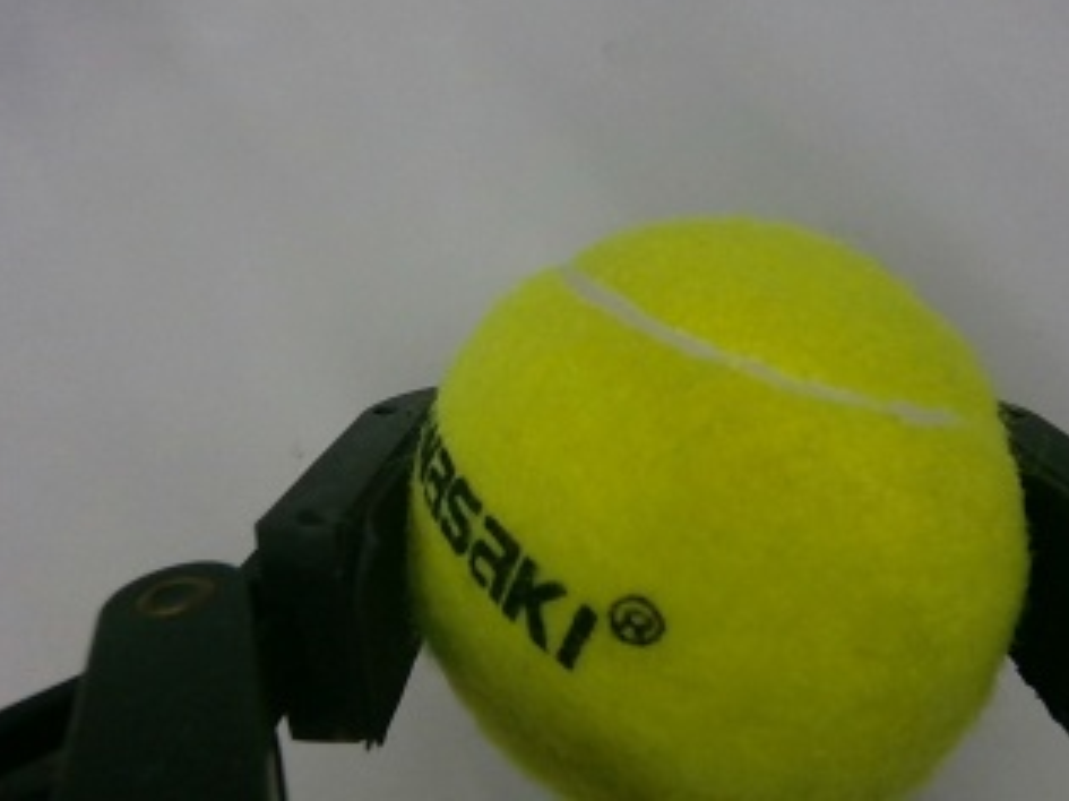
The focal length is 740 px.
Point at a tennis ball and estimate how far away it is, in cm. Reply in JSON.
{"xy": [717, 527], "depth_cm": 5.9}
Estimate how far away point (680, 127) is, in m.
0.14
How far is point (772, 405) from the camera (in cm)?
6.2
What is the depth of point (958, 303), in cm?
13.5
